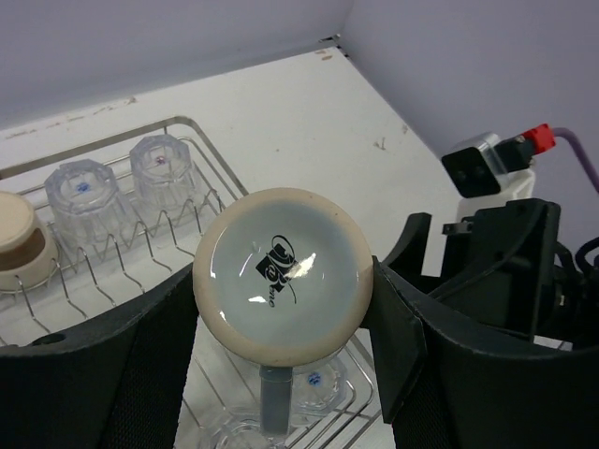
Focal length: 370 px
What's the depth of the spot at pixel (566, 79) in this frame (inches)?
I'd estimate 21.2 in.
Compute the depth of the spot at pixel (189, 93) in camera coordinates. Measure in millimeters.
I'd say 610 mm.
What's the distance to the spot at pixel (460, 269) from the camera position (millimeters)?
Its depth is about 276 mm.
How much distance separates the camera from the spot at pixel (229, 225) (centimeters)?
I'd say 13.0 cm.
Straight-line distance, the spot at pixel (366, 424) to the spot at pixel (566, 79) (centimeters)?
Roughly 56.7 cm.
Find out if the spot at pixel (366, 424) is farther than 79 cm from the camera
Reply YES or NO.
NO
